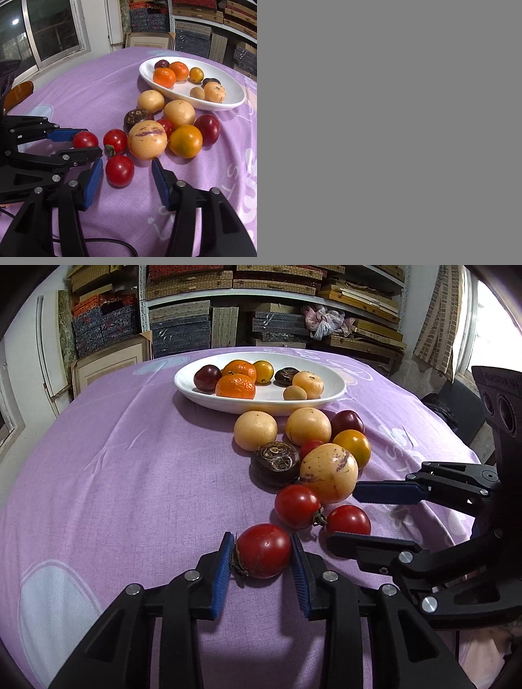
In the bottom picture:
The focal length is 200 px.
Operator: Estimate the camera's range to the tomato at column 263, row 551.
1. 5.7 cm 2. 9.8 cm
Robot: 2.
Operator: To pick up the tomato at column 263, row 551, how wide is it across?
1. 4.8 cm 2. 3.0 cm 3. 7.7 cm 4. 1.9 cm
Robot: 2.
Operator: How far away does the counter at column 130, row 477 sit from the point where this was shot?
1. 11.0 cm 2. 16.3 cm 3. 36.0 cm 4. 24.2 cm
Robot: 2.
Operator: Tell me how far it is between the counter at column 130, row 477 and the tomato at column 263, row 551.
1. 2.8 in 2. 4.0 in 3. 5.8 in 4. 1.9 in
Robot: 3.
